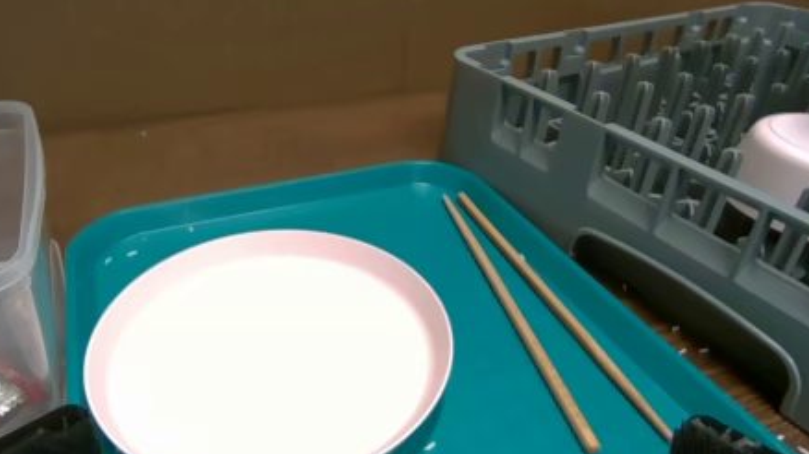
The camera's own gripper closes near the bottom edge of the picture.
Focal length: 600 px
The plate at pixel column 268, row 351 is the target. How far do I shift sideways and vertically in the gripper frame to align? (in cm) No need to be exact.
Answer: 6 cm left, 13 cm down.
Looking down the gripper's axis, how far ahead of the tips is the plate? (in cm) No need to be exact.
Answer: Approximately 19 cm.
